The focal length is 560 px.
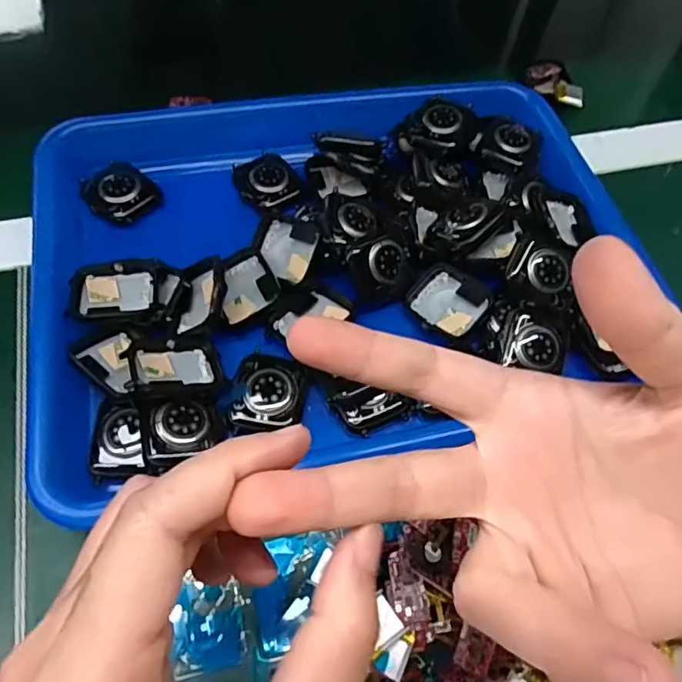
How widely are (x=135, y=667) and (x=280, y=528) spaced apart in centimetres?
3.8

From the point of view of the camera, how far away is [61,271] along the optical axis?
293mm

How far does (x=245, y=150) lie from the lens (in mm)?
382

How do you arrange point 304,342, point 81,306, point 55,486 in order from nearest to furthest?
1. point 304,342
2. point 55,486
3. point 81,306

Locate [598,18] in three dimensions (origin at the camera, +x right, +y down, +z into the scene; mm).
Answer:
(715, -894, 1552)

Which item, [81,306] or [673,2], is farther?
[673,2]

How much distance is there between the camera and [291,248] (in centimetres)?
31.7

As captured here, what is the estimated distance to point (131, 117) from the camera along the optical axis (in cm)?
35.6

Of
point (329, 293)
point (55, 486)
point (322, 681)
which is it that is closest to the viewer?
point (322, 681)

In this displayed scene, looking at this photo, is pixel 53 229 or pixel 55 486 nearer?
pixel 55 486

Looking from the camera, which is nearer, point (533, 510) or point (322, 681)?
point (322, 681)

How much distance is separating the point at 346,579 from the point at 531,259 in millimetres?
220

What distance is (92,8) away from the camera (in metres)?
2.100

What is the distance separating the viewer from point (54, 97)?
2040 millimetres

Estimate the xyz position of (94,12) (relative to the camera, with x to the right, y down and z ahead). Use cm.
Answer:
(-92.2, -122.6, 208.8)

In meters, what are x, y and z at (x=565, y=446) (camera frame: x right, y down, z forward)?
(0.066, 0.031, 0.165)

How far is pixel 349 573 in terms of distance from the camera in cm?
13.5

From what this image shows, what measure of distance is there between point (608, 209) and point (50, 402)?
1.062 ft

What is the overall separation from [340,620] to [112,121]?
0.330m

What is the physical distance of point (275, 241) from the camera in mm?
320

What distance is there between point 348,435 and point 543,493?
0.407 ft

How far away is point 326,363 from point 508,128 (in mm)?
283

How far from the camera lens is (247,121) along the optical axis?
1.243ft
